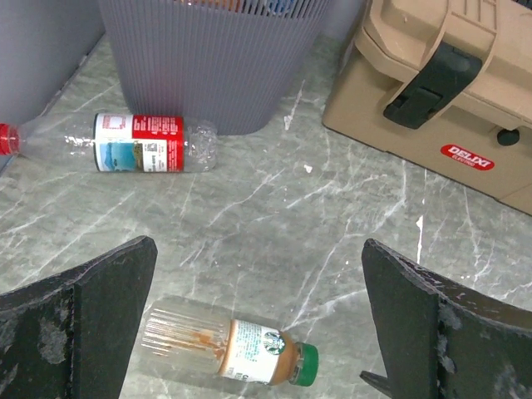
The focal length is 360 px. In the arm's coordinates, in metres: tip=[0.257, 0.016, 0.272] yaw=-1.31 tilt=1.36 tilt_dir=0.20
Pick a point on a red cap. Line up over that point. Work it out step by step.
Red cap: at (0, 132)
Going straight down, the gripper lands at: (200, 318)
Gap right in the image ≈ -0.217 m
Gap up in the image ≈ 0.168 m
Image right, in the arm's axes = (cos(yaw), sin(yaw)) = (cos(-1.31), sin(-1.31)) = (0.258, -0.966)
Image up, in the arm's axes = (-sin(yaw), cos(yaw)) = (0.966, 0.258)
Move = gap right × image right + gap up × image up = -0.217 × (0.258, -0.966) + 0.168 × (0.966, 0.258) = (0.106, 0.253) m
New position = tip + move = (0.257, 0.016) + (0.106, 0.253) = (0.363, 0.269) m
Distance to move = √(0.106² + 0.253²) = 0.274 m
Lined up already (within 0.02 m)? 0.274 ≥ 0.02, so no
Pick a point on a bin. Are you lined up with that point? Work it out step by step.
Bin: at (210, 53)
Going straight down, the gripper lands at: (200, 318)
Gap right in the image ≈ -0.025 m (as if seen from straight overhead; perspective puts the point's pixel right of the landing spot)
Gap up in the image ≈ 0.219 m
Image right, in the arm's axes = (cos(yaw), sin(yaw)) = (cos(-1.31), sin(-1.31)) = (0.258, -0.966)
Image up, in the arm's axes = (-sin(yaw), cos(yaw)) = (0.966, 0.258)
Move = gap right × image right + gap up × image up = -0.025 × (0.258, -0.966) + 0.219 × (0.966, 0.258) = (0.205, 0.081) m
New position = tip + move = (0.257, 0.016) + (0.205, 0.081) = (0.462, 0.097) m
Distance to move = √(0.205² + 0.081²) = 0.220 m
Lined up (within 0.02 m)? 0.220 ≥ 0.02, so no
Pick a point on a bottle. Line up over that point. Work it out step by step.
Bottle: at (81, 141)
Going straight down, the gripper lands at: (200, 318)
Gap right in the image ≈ -0.139 m
Gap up in the image ≈ 0.165 m
Image right, in the arm's axes = (cos(yaw), sin(yaw)) = (cos(-1.31), sin(-1.31)) = (0.258, -0.966)
Image up, in the arm's axes = (-sin(yaw), cos(yaw)) = (0.966, 0.258)
Move = gap right × image right + gap up × image up = -0.139 × (0.258, -0.966) + 0.165 × (0.966, 0.258) = (0.124, 0.177) m
New position = tip + move = (0.257, 0.016) + (0.124, 0.177) = (0.381, 0.193) m
Distance to move = √(0.124² + 0.177²) = 0.216 m
Lined up already (within 0.02 m)? 0.216 ≥ 0.02, so no
